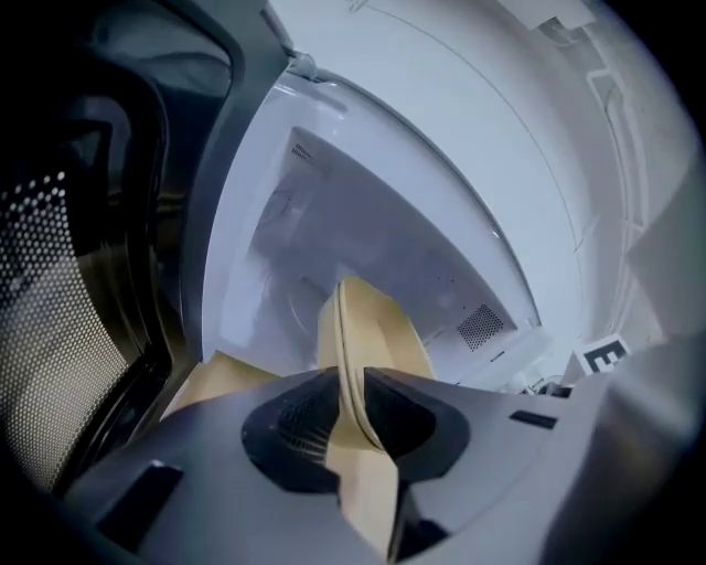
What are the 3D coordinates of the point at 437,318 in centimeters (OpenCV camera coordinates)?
(15.1, 6.1, 27.5)

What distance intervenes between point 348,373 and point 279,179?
133 mm

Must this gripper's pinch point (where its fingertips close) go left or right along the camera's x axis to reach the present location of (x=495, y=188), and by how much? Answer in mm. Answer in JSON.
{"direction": "right", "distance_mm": 76}

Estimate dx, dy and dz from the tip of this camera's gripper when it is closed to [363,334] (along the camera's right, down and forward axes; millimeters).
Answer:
(3, -2, 56)

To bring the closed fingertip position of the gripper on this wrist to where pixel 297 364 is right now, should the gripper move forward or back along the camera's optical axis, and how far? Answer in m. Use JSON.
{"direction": "forward", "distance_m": 0.059}

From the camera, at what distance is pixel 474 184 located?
0.071 metres

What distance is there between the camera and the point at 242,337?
14.8cm

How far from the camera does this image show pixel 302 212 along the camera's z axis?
1.003ft

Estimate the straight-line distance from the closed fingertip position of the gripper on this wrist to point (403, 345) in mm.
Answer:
83

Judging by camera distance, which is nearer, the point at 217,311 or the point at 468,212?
the point at 468,212

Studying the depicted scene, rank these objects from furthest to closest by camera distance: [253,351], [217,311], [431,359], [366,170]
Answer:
1. [431,359]
2. [253,351]
3. [217,311]
4. [366,170]

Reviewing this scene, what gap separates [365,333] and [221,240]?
0.148 meters

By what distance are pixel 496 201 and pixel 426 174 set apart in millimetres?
50

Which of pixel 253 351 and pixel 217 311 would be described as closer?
pixel 217 311

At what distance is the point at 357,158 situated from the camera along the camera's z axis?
68mm

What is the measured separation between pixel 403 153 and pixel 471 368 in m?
0.258

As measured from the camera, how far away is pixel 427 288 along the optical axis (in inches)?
12.78

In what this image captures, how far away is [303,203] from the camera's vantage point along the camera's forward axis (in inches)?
11.46

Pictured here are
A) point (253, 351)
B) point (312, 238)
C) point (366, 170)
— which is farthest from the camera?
point (312, 238)

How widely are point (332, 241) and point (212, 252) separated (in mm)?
291

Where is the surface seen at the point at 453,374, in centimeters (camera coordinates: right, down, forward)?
(14.7, 13.1, 20.2)

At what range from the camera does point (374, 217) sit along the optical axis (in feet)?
1.092

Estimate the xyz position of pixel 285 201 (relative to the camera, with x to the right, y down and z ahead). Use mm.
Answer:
(-108, -133, 240)

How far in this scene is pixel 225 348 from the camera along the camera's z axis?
0.467 ft

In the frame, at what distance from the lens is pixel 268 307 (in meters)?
0.197

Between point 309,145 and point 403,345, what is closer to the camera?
point 309,145

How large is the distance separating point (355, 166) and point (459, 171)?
5.5 cm
